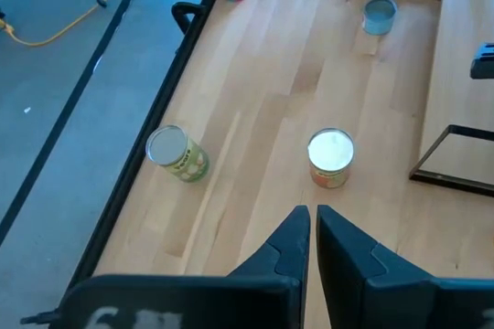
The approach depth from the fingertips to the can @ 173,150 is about 13.5 in.
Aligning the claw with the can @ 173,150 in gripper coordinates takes 7.1 in to the left and 3.0 in down.
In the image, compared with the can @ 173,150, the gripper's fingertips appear lower.
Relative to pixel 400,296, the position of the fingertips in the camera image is higher.
